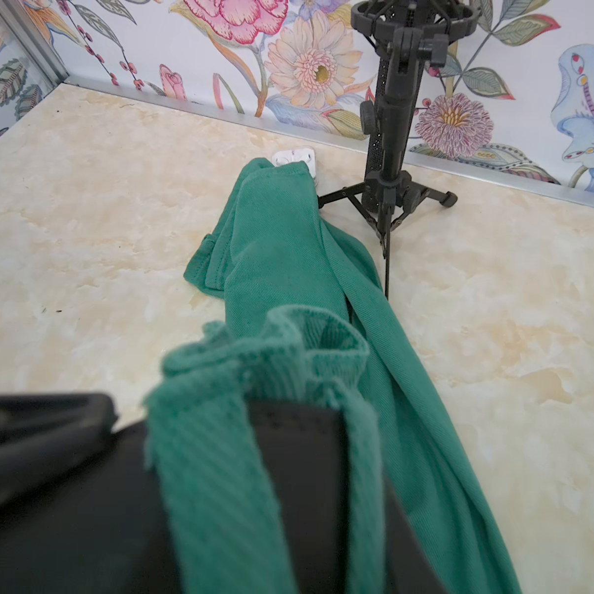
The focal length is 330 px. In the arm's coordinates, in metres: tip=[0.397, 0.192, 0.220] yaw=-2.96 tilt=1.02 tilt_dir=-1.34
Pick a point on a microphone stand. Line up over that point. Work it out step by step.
Microphone stand: pixel (392, 129)
Where the gripper would land: (341, 496)
Error right in the picture ≈ 0.046 m
Error up in the picture ≈ 0.217 m
Picture right, in the arm's axes = (cos(yaw), sin(yaw)) = (cos(-2.96), sin(-2.96)) = (-0.984, -0.181)
Picture up, in the arm's axes = (-sin(yaw), cos(yaw)) = (0.181, -0.984)
Move = error right · picture right + error up · picture up = 0.046 · (-0.984, -0.181) + 0.217 · (0.181, -0.984) = (-0.006, -0.222) m
Goal = tip + move = (0.397, 0.192) + (-0.006, -0.222) = (0.391, -0.030) m
Distance to move = √((-0.006)² + (-0.222)²) = 0.222 m
Lined up before moving (within 0.02 m)? 0.222 ≥ 0.02, so no
